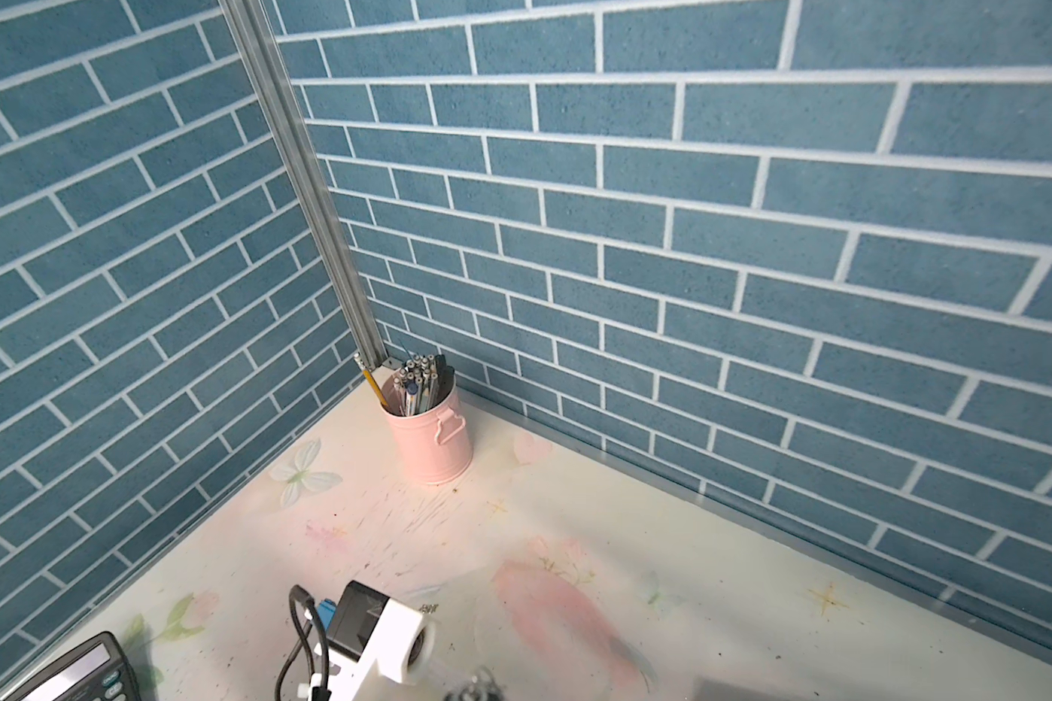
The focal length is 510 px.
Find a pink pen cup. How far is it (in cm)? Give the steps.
Location: (430, 436)
Edges: (398, 450), (466, 425)
Size in the image = sqrt((466 - 398)^2 + (450 - 425)^2) = 72 px
Physical size ≈ 8.6 cm
Depth = focal length * physical size / size in the image = 510 * 8.6 / 72 = 60.9 cm
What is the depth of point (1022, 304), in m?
0.304
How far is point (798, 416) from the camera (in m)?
0.444
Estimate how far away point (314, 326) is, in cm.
79.9
